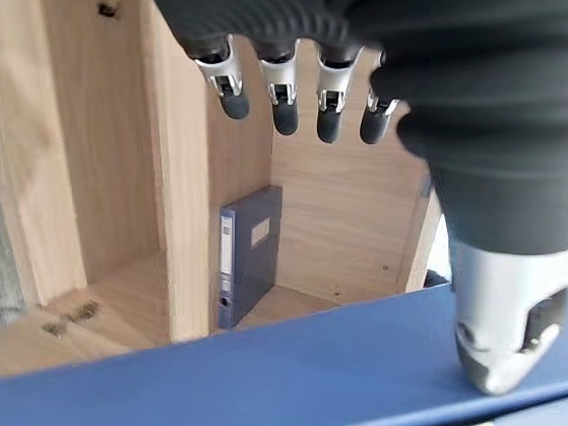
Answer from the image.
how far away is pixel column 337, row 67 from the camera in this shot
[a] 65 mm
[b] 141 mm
b
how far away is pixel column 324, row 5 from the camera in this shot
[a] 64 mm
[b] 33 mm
a
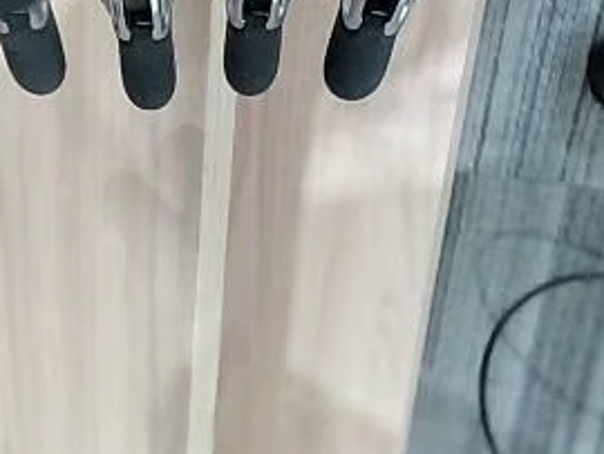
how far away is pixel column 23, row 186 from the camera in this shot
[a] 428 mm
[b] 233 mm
b
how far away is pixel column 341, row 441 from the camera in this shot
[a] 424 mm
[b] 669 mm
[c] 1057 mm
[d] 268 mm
b
